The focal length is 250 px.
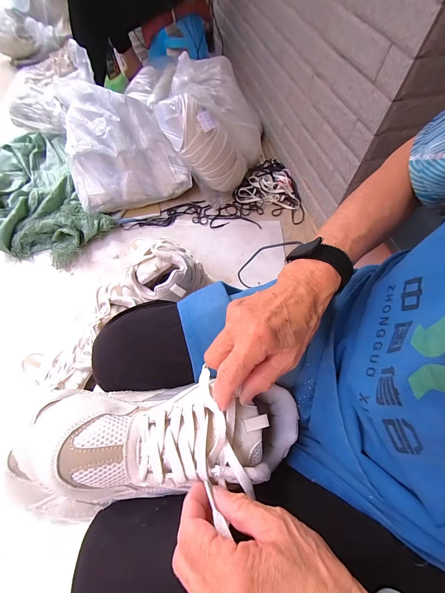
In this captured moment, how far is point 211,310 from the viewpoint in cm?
29.1

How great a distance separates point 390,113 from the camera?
1.687 feet

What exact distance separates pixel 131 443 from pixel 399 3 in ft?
2.57

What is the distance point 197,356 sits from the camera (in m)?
0.27

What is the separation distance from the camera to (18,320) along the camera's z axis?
80.1 cm

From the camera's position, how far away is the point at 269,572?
0.449 feet

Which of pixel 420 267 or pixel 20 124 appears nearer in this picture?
pixel 420 267

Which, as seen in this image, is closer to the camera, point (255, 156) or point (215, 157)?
point (215, 157)

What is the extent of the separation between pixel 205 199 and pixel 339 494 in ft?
3.09

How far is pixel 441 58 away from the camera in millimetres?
440

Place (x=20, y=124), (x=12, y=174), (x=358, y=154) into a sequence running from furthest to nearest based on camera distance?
(x=20, y=124)
(x=12, y=174)
(x=358, y=154)

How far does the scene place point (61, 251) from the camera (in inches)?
32.81

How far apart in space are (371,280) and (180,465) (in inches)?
11.10

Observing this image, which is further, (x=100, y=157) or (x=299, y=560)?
(x=100, y=157)

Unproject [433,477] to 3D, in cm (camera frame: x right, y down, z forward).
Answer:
(15.7, 13.4, 18.4)

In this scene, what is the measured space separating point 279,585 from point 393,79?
0.73 metres

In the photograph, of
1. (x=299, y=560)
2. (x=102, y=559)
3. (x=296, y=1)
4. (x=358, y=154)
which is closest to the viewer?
(x=299, y=560)

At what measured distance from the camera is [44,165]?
1.11m

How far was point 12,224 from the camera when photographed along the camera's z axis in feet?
2.88

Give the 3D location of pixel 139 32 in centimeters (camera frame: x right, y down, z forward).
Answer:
(-47.9, -153.2, 143.7)

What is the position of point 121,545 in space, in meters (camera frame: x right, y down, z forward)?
(-0.078, 0.193, 0.192)

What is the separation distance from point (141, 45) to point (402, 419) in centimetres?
221.9

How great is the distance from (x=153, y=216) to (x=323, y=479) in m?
0.94
